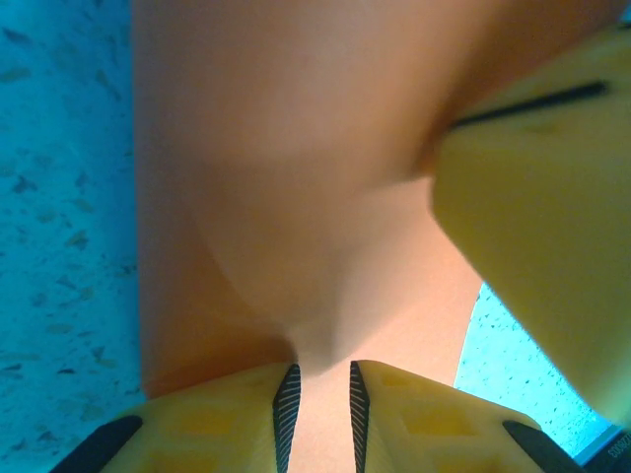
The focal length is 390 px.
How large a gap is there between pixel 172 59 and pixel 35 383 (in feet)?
0.184

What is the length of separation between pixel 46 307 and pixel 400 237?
69 millimetres

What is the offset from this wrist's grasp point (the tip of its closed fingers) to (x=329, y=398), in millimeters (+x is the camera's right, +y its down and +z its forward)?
(3, 10, 11)

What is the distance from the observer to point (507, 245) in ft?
0.172

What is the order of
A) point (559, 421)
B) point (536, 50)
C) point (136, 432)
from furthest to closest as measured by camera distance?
point (559, 421) → point (536, 50) → point (136, 432)

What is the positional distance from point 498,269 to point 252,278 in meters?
0.043

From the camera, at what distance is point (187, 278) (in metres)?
0.067

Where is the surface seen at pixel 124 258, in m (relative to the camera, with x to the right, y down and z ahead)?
(-0.031, 0.004, 0.061)

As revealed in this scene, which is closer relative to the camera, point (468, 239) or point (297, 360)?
point (468, 239)

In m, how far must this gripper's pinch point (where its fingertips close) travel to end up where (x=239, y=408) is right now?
0.031

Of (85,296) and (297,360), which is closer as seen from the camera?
(85,296)

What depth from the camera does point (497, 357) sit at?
0.144 m

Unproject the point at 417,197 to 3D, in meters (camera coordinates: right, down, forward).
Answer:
(0.023, -0.009, 0.086)

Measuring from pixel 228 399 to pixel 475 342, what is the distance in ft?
0.308

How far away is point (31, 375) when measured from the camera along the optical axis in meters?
0.062

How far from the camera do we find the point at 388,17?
63mm

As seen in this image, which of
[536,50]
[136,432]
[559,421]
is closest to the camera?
[136,432]

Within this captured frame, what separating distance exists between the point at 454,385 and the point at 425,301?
0.168 feet

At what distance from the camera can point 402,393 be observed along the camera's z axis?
2.79 inches

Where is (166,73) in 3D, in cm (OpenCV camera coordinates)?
(-2.1, -2.2, 5.2)

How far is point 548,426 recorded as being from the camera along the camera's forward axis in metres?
0.213

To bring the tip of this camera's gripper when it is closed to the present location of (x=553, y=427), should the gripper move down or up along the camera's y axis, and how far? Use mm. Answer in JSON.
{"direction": "down", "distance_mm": 75}

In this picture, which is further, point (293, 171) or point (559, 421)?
point (559, 421)

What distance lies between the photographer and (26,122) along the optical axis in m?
0.048

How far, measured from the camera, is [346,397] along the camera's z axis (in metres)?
0.108

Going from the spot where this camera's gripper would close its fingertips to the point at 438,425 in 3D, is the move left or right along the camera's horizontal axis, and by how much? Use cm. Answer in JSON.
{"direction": "right", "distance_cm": 1.9}
